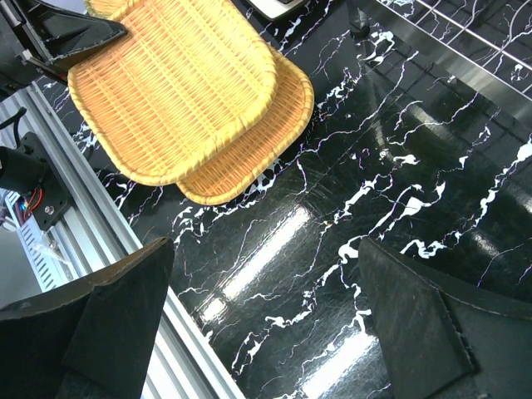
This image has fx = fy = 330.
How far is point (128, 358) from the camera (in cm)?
10.2
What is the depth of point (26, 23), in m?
0.33
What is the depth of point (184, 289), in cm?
38.6
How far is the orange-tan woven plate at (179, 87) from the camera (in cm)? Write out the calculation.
Real size ~ 20.5 cm
Edges: (96, 135), (246, 21)
Size in the image = sqrt((246 - 96)**2 + (135 - 21)**2) = 188 px
Depth = focal length * real size / size in the image = 330 * 20.5 / 188 = 36.0 cm
